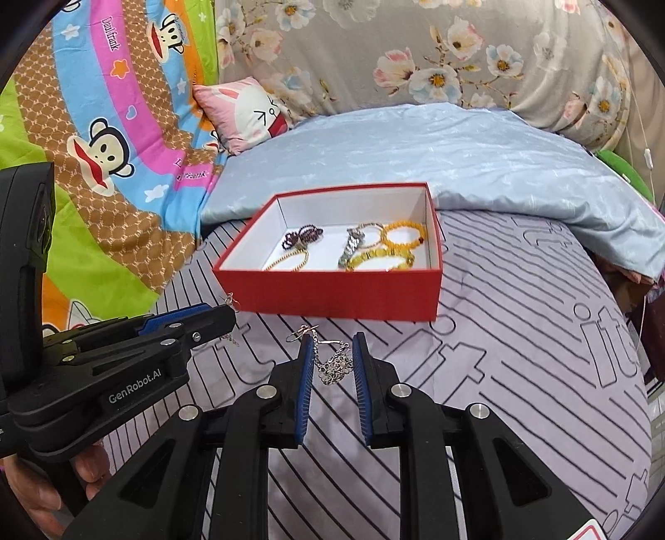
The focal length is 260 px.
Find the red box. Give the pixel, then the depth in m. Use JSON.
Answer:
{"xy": [333, 297], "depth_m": 0.237}

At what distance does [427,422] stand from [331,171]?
1.614ft

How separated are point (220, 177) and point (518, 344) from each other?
75.1 cm

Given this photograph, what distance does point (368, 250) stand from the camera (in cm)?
33.0

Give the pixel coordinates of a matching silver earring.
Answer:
(335, 366)

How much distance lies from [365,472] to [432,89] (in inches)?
47.22

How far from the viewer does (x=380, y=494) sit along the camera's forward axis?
133 mm

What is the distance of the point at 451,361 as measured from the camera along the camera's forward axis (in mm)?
198

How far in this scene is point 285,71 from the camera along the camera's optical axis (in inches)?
32.69

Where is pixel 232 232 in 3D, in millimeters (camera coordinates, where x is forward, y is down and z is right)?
(449, -88, -188)

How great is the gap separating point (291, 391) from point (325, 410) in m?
0.13

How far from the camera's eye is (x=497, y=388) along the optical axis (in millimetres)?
167

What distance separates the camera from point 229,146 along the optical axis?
80.9 centimetres

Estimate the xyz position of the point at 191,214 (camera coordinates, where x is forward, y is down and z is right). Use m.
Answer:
(0.470, -0.135, -0.298)

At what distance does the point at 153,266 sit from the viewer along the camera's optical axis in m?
0.43

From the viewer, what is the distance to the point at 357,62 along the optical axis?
766mm

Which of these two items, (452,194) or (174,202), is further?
(174,202)

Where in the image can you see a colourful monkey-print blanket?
[108,137]

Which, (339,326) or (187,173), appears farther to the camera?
(187,173)

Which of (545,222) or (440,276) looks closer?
(440,276)
